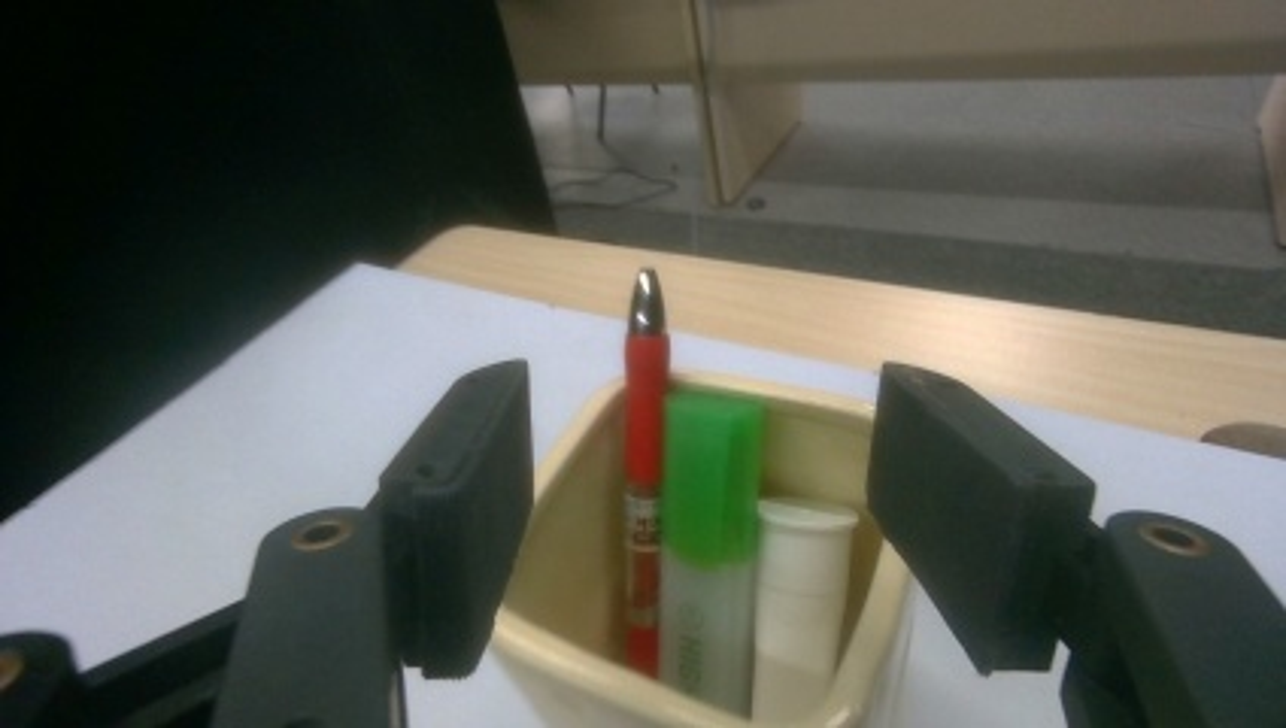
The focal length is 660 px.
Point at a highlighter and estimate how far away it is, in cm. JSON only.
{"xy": [711, 420], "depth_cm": 15.9}
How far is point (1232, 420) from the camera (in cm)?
28.1
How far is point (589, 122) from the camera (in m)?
2.419
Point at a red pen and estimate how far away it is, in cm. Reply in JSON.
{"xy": [644, 341], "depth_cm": 16.4}
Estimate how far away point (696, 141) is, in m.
2.120
